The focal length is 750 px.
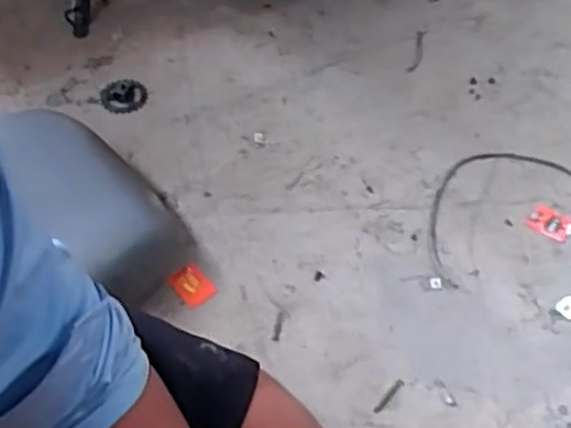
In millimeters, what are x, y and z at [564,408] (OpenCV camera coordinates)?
(383, 267, 1023)

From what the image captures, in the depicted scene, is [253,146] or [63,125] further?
[253,146]

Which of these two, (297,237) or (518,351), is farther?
(297,237)

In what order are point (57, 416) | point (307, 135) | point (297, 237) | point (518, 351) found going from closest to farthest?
point (57, 416) < point (518, 351) < point (297, 237) < point (307, 135)

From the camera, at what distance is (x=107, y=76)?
53.67 inches

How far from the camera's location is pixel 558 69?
4.649ft

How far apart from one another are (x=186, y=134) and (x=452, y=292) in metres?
0.520

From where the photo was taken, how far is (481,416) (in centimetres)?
101.4

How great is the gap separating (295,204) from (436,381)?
1.185 ft

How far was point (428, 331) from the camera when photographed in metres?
1.093

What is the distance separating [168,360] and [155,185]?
755 mm

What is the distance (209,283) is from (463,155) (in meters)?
0.500

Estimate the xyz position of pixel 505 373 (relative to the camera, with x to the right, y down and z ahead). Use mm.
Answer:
(309, 224, 1046)

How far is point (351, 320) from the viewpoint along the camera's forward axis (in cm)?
110.3

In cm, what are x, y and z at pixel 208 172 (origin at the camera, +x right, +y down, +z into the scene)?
(-12.7, -6.9, 123.3)

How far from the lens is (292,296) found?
112.3cm

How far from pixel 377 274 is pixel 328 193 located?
0.168m

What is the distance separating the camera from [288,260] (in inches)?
45.35

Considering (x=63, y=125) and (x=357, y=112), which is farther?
(x=357, y=112)

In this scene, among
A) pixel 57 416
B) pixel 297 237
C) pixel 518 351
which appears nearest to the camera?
pixel 57 416

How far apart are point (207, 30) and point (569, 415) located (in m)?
0.932

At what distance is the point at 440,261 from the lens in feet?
3.831

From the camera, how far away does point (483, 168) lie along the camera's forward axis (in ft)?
4.218
